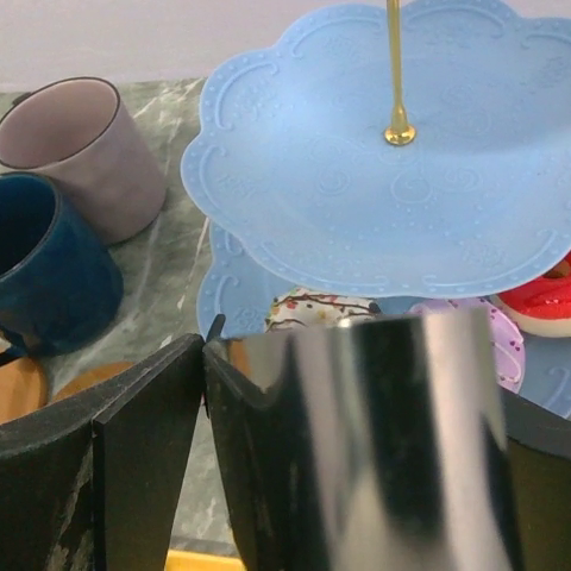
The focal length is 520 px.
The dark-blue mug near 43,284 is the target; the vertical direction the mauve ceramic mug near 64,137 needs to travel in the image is down.
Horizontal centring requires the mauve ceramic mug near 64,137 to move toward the right.
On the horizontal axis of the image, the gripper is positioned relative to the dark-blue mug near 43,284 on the right.
